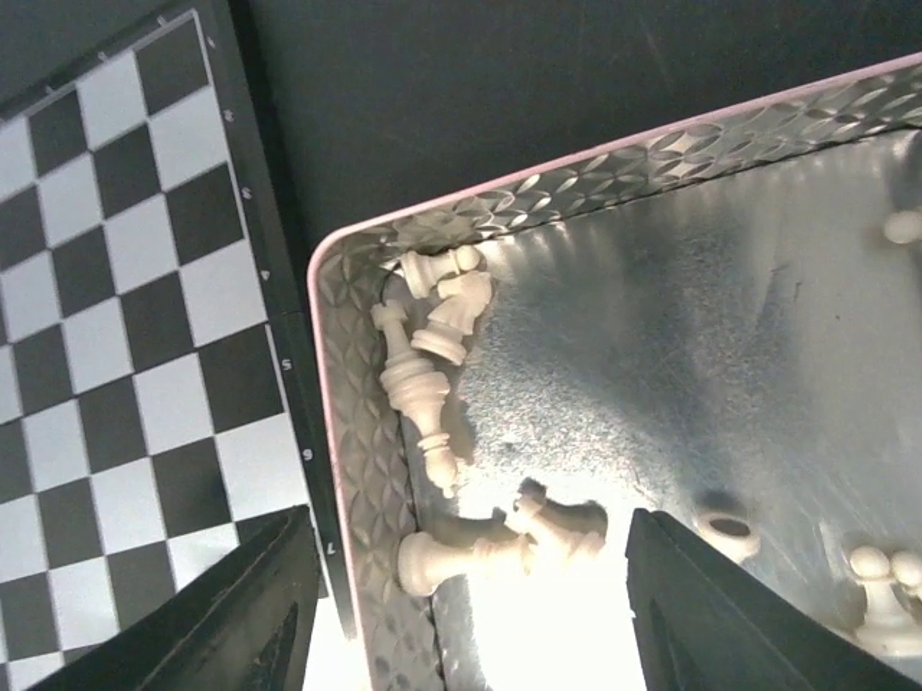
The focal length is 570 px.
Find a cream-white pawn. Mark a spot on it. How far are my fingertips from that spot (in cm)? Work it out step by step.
Where the fingertips would meet: pixel (471, 543), depth ≈ 9.6 cm
Cream-white pawn: pixel (466, 294), depth ≈ 18.0 cm
Forward = object depth - fingertip depth = 18.0 - 9.6 = 8.4 cm
Right of the fingertips ≈ 0.1 cm
Down from the fingertips ≈ -5.0 cm
Straight-line distance = sqrt(forward^2 + right^2 + down^2) = sqrt(8.4^2 + 0.1^2 + (-5.0)^2) = 9.8 cm
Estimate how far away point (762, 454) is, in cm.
15.7
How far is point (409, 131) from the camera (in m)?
0.20
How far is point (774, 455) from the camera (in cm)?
15.6
